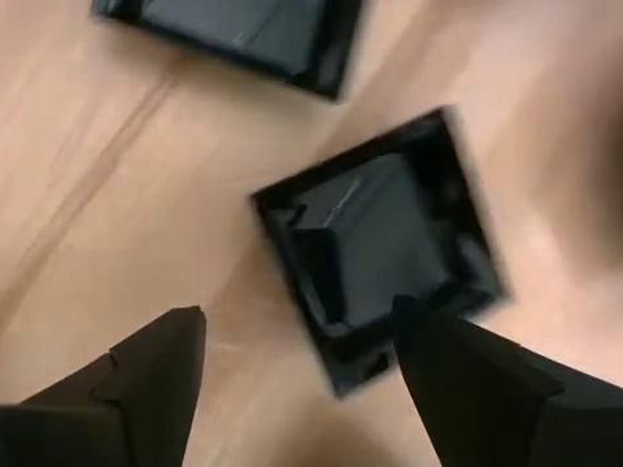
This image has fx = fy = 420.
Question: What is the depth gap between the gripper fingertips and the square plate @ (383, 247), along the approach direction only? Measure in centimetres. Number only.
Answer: 2.1

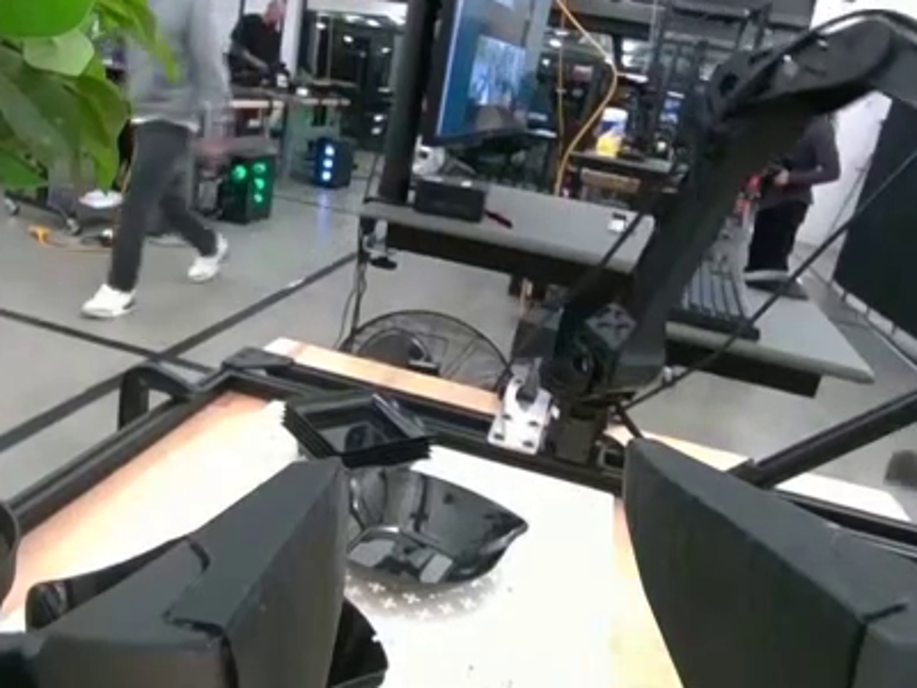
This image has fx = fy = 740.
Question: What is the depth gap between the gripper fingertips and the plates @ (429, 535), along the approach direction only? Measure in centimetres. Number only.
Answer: 23.4

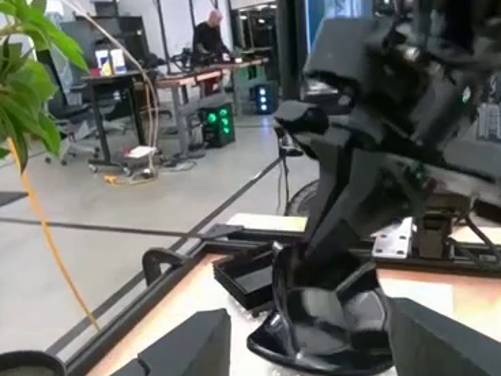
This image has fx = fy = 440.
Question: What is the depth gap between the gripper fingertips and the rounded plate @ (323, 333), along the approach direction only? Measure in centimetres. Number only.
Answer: 13.8

